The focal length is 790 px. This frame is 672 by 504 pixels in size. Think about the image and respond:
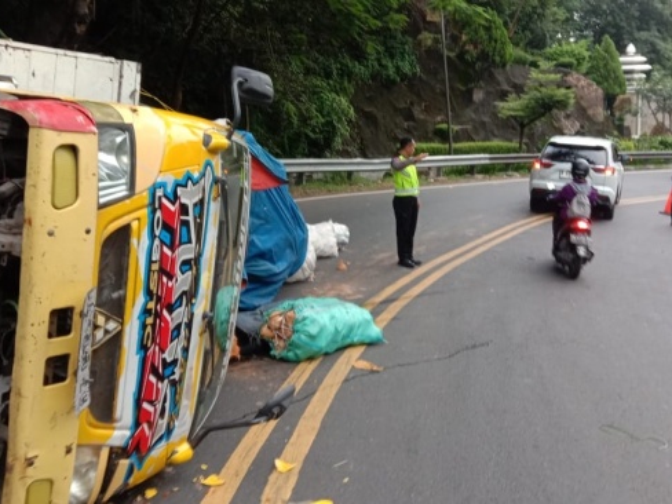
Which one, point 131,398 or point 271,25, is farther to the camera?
point 271,25

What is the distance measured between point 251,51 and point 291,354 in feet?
44.0

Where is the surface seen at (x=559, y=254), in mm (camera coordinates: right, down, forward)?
(2940, 27, 10301)

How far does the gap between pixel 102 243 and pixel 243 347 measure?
3.50m

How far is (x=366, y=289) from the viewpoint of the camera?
903 cm

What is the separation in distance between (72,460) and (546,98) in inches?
1133

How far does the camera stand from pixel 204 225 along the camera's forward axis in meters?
3.91

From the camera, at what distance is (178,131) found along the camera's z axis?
373cm

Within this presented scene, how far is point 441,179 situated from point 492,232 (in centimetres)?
1039

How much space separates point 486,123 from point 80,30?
1068 inches

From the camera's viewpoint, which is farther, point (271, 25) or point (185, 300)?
point (271, 25)

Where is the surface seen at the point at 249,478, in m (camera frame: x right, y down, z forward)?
(-0.47, 1.23, 4.34)

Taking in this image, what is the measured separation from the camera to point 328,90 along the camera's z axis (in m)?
22.8

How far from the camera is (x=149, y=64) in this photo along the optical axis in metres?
17.5

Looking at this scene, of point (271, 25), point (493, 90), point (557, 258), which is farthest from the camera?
point (493, 90)

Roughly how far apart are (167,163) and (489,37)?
24.4 meters

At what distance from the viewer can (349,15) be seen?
17303 millimetres

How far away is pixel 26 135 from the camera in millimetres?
3221

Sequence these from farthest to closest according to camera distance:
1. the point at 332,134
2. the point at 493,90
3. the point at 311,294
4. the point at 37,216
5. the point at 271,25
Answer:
the point at 493,90 → the point at 332,134 → the point at 271,25 → the point at 311,294 → the point at 37,216

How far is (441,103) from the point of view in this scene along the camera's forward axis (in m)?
34.2

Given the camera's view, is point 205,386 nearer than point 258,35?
Yes

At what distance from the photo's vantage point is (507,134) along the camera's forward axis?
3712 centimetres

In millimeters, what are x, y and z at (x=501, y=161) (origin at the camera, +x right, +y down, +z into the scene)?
(5635, -3064, 26714)
